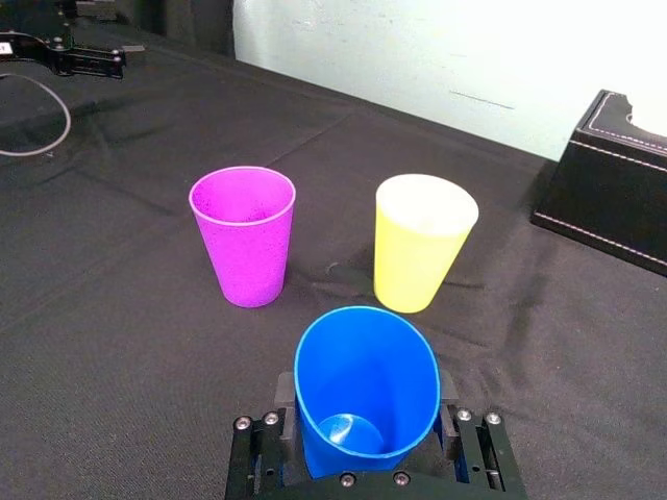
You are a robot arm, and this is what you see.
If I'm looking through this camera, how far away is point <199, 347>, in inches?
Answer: Depth: 10in.
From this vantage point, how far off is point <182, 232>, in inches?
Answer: I'd say 14in.
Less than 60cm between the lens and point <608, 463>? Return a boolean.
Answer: True
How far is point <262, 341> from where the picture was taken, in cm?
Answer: The camera is 27cm from point <262, 341>.
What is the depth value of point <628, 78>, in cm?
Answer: 60cm, roughly.
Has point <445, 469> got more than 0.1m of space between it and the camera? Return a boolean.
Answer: True
